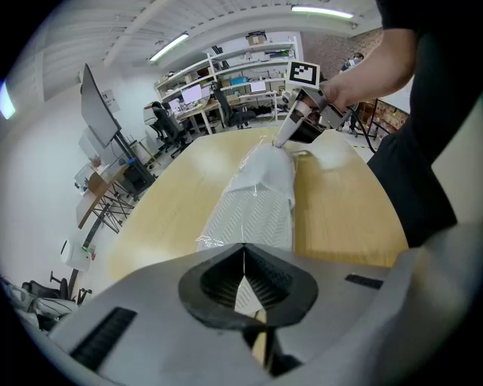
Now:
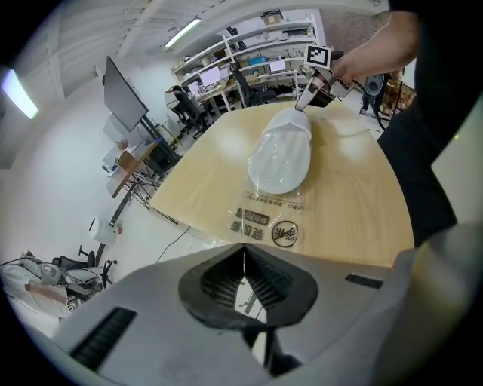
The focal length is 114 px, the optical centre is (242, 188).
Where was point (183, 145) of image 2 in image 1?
[160, 163]
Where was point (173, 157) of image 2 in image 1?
[148, 177]
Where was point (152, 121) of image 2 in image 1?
[129, 138]
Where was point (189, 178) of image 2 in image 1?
[144, 235]
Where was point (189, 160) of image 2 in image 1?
[148, 205]
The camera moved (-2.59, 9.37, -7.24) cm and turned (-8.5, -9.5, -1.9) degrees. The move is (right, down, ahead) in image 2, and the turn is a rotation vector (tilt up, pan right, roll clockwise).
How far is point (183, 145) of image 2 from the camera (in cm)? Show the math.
In image 1: (160, 163)
Lens distortion: too large to triangulate
Depth ≈ 259.7 cm
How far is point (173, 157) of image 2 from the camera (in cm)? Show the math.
In image 1: (148, 177)
Lens distortion: too large to triangulate
Depth ≈ 176.2 cm
